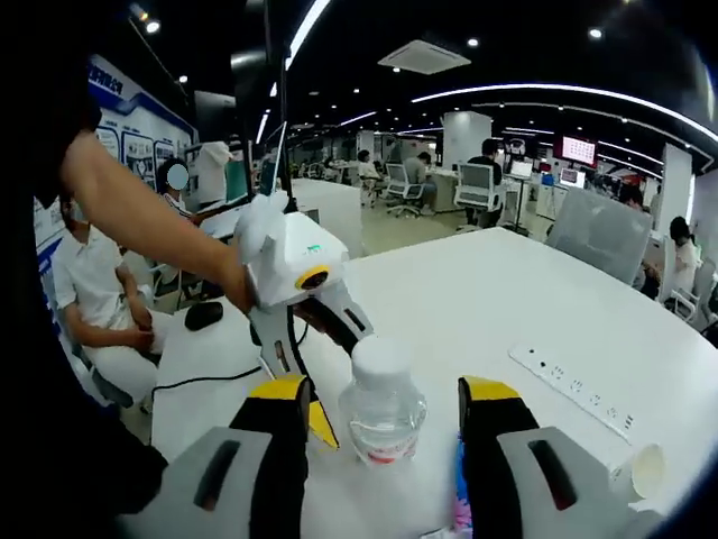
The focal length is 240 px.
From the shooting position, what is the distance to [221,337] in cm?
27.7

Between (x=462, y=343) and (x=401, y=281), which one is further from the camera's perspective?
(x=401, y=281)

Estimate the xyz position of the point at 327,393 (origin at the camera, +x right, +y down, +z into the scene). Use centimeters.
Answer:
(-6.1, 14.7, 26.2)

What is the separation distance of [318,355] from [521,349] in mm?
352

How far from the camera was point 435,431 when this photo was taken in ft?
0.801

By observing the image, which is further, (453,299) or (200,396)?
(453,299)

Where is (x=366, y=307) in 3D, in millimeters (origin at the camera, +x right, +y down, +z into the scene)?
(-16, 52, 376)

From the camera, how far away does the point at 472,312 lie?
410 mm

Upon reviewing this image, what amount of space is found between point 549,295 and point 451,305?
1.090ft

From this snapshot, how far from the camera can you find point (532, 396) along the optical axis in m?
0.291

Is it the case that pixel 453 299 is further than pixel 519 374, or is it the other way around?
pixel 453 299

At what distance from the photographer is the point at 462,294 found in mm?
440

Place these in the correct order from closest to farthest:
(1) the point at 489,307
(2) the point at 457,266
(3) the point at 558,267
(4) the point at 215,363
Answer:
(4) the point at 215,363 < (1) the point at 489,307 < (2) the point at 457,266 < (3) the point at 558,267

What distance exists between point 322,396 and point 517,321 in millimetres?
389

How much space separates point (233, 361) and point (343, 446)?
17.8 centimetres

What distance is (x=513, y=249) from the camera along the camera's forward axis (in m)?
0.634

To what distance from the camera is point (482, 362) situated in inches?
13.12

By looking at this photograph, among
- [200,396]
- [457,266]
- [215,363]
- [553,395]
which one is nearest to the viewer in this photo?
[200,396]

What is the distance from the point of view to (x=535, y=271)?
57.6cm

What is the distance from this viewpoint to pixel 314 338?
1.036 ft

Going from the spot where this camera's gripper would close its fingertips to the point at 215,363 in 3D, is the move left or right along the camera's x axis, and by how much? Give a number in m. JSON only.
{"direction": "left", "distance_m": 0.226}

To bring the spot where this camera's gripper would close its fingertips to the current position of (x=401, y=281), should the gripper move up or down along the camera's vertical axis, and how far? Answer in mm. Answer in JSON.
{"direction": "up", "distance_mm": 43}

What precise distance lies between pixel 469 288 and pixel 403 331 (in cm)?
19.3

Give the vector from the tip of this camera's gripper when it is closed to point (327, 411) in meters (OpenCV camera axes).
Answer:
(-0.070, 0.108, 0.117)

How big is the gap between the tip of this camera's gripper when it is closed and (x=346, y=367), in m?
0.186

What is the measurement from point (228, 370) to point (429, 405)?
26.8 centimetres

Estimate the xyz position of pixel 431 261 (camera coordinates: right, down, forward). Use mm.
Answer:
(118, -29, 500)
